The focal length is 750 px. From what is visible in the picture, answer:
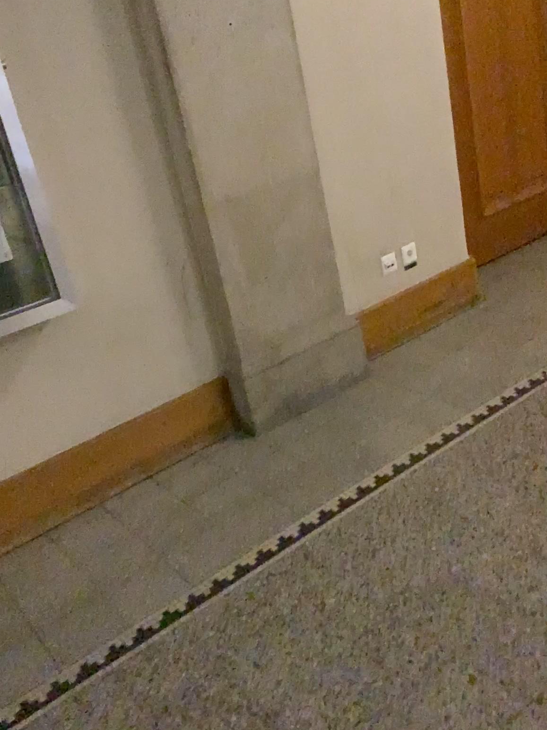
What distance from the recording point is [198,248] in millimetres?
2733

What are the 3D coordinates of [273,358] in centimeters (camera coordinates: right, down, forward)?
(0, -2, 291)

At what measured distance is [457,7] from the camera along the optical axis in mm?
3644

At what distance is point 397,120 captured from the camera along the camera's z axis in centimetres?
317

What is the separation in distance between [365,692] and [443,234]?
7.61ft

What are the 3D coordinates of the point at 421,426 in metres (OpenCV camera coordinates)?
(0.54, 0.22, 2.73)

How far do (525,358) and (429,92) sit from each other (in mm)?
1218

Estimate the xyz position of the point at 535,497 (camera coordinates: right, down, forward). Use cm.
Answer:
(77, 39, 221)

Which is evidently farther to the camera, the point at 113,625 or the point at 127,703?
the point at 113,625

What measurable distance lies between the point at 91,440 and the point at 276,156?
122cm

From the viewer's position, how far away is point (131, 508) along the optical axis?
8.66ft

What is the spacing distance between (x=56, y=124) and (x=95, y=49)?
0.28 metres

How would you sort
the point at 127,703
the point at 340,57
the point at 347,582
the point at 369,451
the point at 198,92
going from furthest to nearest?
the point at 340,57
the point at 369,451
the point at 198,92
the point at 347,582
the point at 127,703

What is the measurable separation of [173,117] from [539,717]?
6.70ft

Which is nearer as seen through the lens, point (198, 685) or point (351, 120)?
point (198, 685)

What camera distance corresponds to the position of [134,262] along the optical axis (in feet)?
8.60

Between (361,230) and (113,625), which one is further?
(361,230)

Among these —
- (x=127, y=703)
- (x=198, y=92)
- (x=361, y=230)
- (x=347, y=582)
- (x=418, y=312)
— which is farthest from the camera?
(x=418, y=312)

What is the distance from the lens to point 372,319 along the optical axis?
331 cm

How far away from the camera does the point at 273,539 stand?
229 cm

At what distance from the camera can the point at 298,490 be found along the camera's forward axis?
8.28 feet

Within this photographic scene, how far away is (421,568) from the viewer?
2.04 meters

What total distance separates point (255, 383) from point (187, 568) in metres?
0.84
